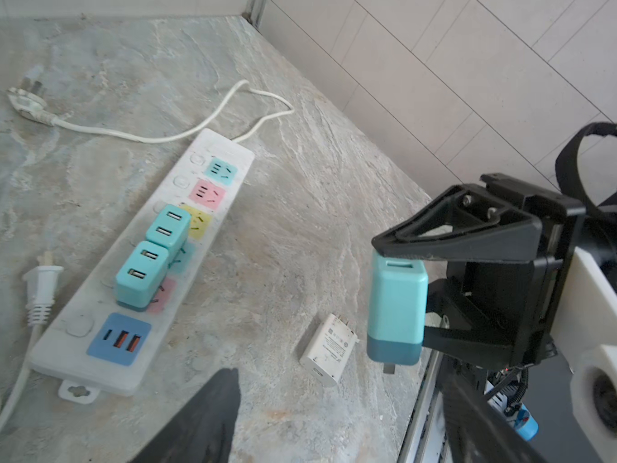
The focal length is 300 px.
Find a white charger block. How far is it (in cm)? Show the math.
Location: (329, 347)
Opposite edges: (310, 339), (347, 359)
Span in the image = sqrt((347 - 310)^2 + (359 - 339)^2) = 42 px
Actual span: about 4.8 cm
Distance from the camera = focal length * actual span / span in the image = 300 * 4.8 / 42 = 34.3 cm
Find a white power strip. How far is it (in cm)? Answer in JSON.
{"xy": [72, 343], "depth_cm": 23.7}
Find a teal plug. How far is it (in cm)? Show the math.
Location: (397, 310)
Opposite edges: (369, 306), (425, 310)
Span in the image = sqrt((425 - 369)^2 + (310 - 306)^2) = 56 px
Actual span: about 2.8 cm
Distance from the camera = focal length * actual span / span in the image = 300 * 2.8 / 56 = 15.0 cm
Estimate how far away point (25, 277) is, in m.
0.26
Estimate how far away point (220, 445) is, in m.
0.08
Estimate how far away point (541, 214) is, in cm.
16.7
